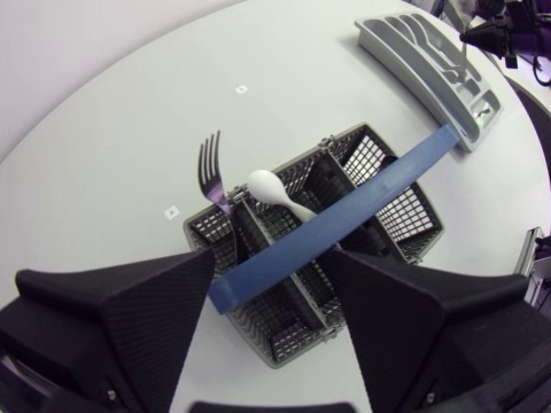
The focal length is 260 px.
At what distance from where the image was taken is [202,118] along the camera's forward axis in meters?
0.385

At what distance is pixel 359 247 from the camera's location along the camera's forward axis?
0.285 m

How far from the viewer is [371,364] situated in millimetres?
73

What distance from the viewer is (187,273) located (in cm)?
8.4

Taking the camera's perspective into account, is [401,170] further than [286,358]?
No

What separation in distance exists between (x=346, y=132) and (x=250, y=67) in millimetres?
273

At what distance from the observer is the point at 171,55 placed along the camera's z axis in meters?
0.427

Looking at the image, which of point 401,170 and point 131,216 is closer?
point 401,170

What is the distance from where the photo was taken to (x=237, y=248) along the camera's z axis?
249 mm

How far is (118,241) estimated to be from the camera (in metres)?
0.317

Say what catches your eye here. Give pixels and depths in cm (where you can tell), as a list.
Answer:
- upright metal fork (210, 166)
- white spoon (272, 189): 22.6 cm

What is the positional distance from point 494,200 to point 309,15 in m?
0.588

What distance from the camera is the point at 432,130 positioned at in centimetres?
41.9

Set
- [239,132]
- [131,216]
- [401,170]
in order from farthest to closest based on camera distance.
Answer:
1. [239,132]
2. [131,216]
3. [401,170]

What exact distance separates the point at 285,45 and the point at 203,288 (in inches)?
19.95

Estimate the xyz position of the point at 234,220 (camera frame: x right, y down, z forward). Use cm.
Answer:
(-3.6, 1.3, 23.2)

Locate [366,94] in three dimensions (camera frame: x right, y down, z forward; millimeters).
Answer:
(170, -204, 428)

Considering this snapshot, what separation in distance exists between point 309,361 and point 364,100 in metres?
0.429
